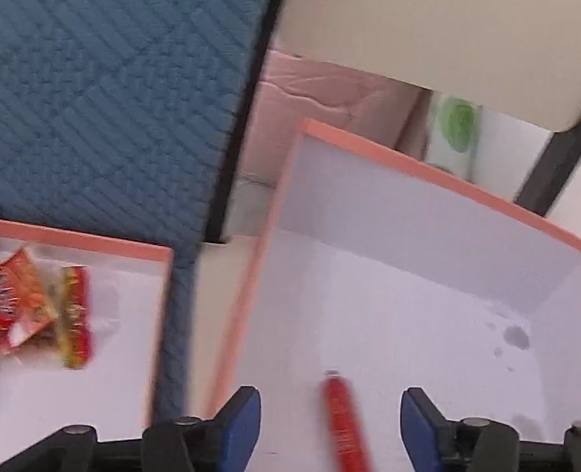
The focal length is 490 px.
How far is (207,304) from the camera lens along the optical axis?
1.236ft

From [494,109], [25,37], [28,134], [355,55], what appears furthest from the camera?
[494,109]

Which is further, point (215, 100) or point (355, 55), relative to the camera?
point (355, 55)

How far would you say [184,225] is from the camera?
1.247 feet

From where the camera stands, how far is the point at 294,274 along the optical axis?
0.409 metres

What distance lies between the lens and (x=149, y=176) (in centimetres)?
34.9

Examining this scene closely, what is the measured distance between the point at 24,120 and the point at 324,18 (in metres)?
0.224

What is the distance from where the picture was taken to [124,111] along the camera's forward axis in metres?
0.315

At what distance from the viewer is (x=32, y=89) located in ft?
0.972

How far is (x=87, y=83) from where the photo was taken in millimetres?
299

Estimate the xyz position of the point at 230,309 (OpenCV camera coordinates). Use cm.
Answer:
(-4.7, 5.6, 37.5)

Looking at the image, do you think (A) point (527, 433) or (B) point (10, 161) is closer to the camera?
(B) point (10, 161)

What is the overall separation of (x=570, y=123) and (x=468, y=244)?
15.7cm

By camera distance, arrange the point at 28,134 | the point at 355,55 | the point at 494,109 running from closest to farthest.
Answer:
the point at 28,134, the point at 355,55, the point at 494,109

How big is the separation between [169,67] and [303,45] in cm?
10.0

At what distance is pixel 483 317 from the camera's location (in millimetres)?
448

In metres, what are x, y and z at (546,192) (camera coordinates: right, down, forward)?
(0.251, -0.048, 0.443)

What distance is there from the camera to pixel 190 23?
28.0cm

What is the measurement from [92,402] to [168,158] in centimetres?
17.6

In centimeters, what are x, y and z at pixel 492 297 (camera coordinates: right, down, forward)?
(19.4, 5.8, 44.7)

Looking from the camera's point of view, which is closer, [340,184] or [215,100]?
[215,100]

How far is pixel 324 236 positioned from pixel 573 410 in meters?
0.258

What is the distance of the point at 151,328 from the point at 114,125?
0.487 ft
